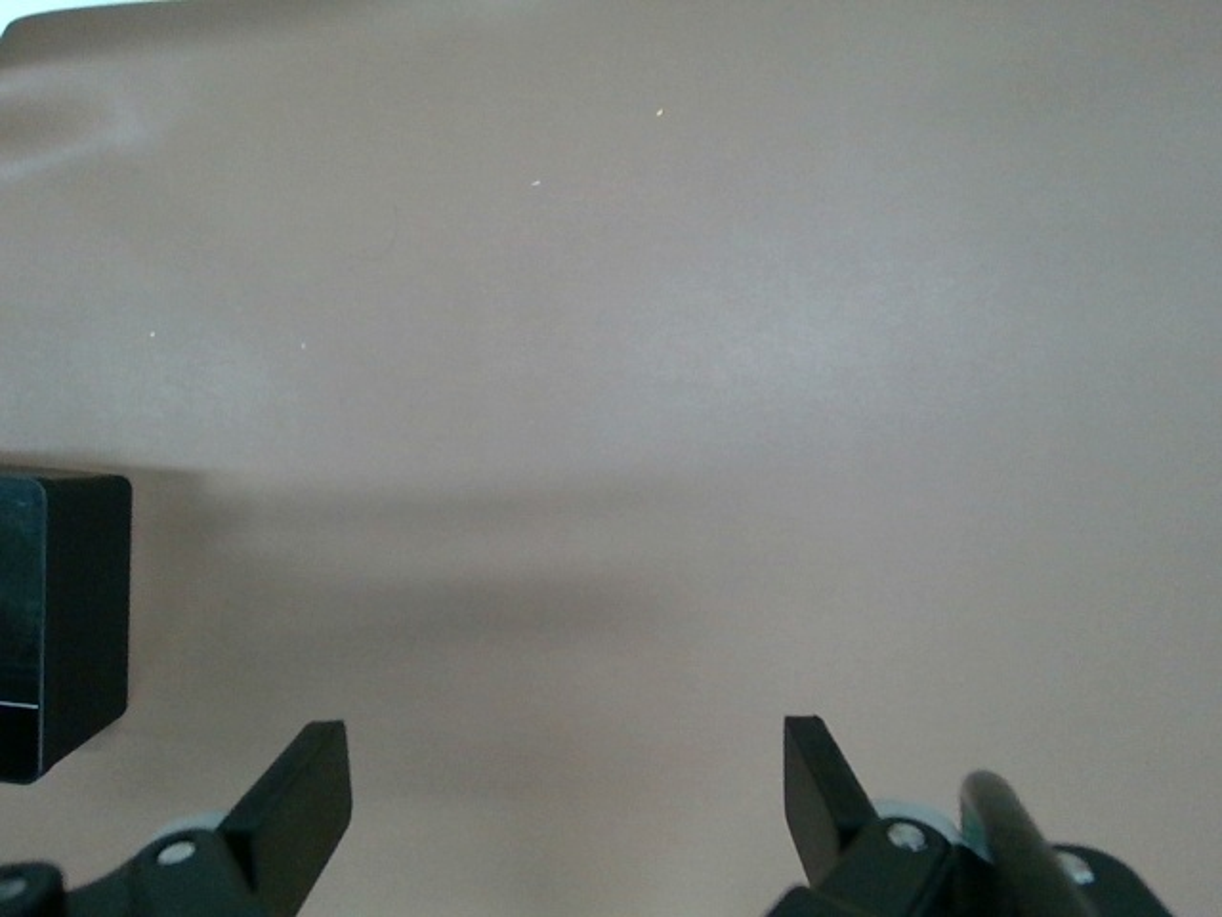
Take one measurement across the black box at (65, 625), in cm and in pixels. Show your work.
Real size ≈ 22.7 cm
Endpoints: (65, 472), (65, 753)
Size in pixels = 753 - 472 = 281 px
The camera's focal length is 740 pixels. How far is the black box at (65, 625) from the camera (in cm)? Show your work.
Depth = focal length · real size / size in pixels = 740 · 22.7 / 281 = 59.8 cm
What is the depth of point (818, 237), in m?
0.588
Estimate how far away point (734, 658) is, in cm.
61.7
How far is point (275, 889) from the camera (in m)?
0.121
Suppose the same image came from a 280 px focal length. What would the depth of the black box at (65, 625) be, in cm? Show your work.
Depth = focal length · real size / size in pixels = 280 · 22.7 / 281 = 22.6 cm
